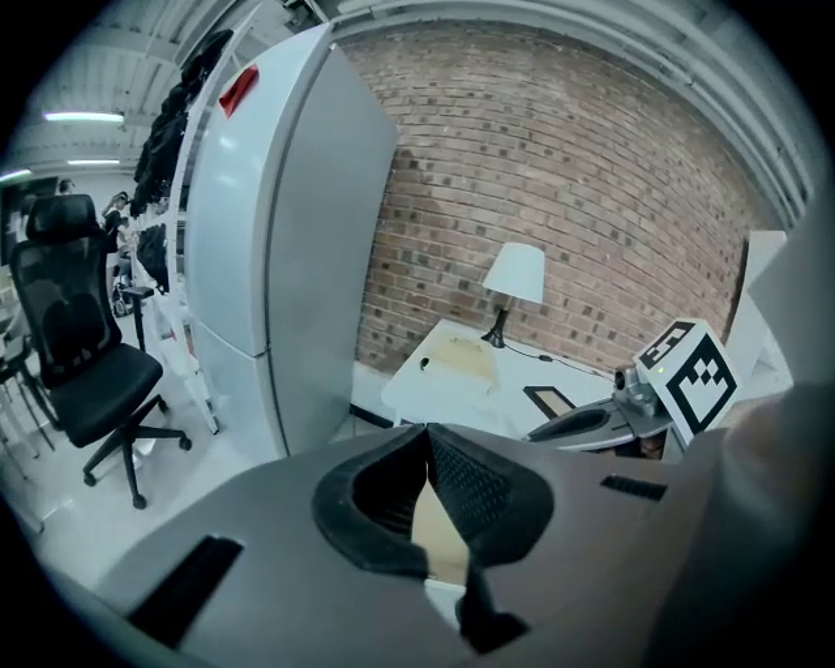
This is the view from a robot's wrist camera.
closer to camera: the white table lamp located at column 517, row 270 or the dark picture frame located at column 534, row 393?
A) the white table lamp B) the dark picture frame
B)
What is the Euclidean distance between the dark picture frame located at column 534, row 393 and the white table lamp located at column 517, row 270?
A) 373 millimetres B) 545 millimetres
A)
